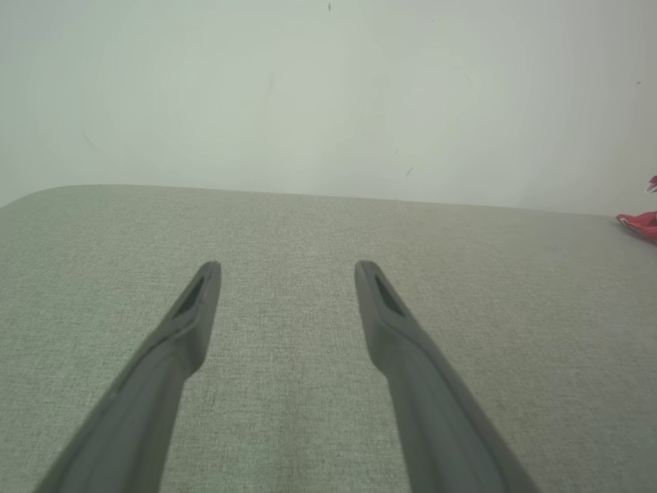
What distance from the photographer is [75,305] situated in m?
0.225

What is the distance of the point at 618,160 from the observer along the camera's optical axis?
73.9cm

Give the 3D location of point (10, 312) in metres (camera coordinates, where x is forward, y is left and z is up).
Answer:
(0.211, 0.236, -0.049)

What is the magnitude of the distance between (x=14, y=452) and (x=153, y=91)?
1.855ft

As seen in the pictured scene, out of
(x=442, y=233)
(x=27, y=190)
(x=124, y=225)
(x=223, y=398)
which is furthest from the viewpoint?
(x=27, y=190)

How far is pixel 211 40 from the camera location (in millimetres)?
529

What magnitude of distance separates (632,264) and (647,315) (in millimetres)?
116

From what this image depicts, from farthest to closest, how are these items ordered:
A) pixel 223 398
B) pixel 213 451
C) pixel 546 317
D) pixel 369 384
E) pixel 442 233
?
1. pixel 442 233
2. pixel 546 317
3. pixel 369 384
4. pixel 223 398
5. pixel 213 451

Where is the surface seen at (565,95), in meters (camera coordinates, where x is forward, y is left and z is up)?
(0.662, -0.434, 0.278)

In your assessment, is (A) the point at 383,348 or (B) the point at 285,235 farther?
(B) the point at 285,235

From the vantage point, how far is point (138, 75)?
527 mm

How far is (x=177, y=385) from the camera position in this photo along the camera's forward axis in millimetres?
72

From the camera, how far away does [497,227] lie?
1.499 ft

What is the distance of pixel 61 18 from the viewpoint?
0.470 meters

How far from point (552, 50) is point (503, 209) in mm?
321

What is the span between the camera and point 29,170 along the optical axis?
555 millimetres

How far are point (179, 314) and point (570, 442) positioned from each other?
245 mm

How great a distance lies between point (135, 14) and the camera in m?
0.492

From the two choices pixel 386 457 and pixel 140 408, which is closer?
pixel 140 408

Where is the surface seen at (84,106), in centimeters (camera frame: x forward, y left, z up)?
(52.9, 42.3, 24.8)

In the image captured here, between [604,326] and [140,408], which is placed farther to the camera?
[604,326]

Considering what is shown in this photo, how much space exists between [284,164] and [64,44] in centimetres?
41.4

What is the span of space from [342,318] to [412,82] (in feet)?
1.673
